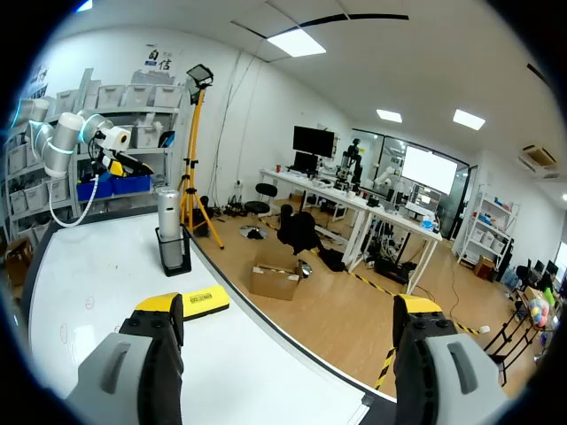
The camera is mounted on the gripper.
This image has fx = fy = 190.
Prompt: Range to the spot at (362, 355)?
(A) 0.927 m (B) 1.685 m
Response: (A)

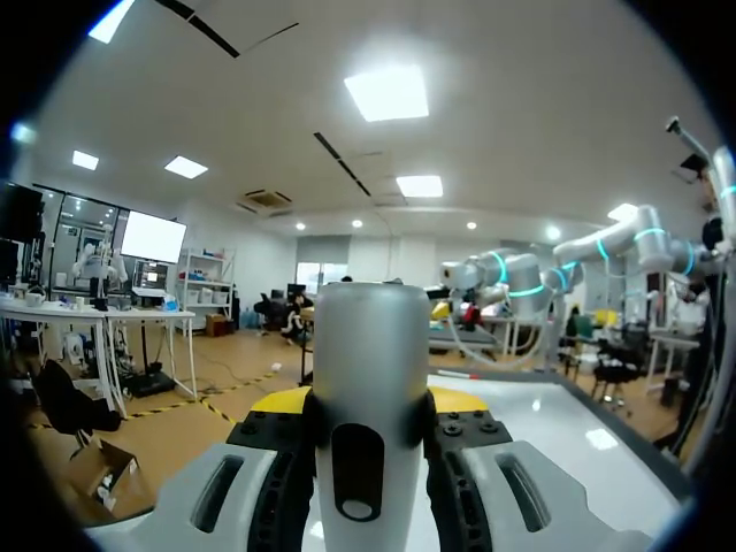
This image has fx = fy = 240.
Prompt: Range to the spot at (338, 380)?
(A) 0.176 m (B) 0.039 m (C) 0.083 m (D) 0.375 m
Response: (C)

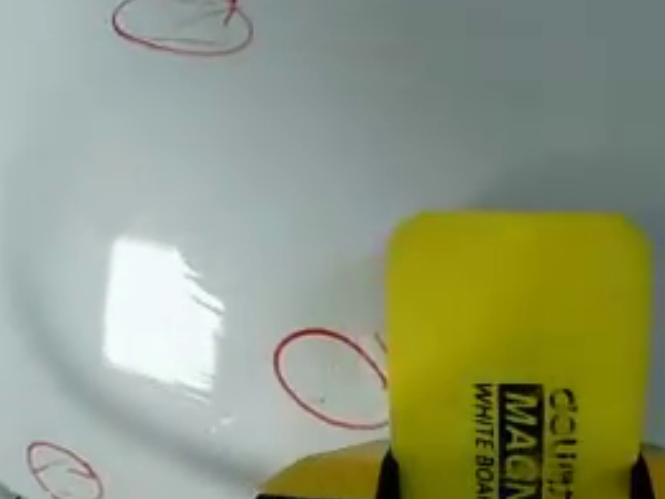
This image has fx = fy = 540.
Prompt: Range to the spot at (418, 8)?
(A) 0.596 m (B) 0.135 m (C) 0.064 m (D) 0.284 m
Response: (B)

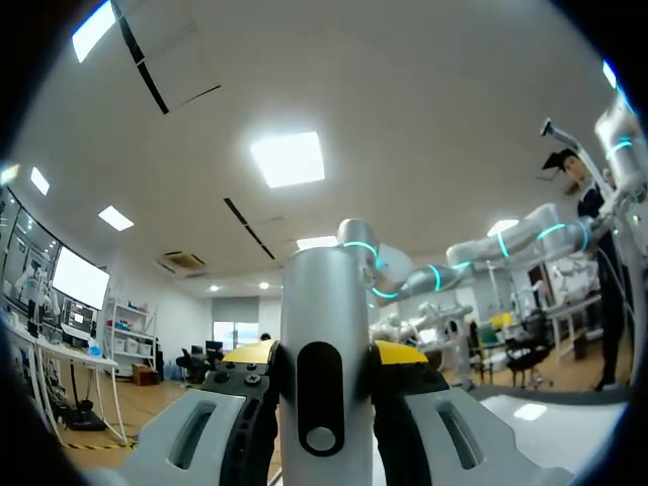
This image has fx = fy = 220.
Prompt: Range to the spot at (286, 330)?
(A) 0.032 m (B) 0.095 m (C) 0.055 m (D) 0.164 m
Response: (B)

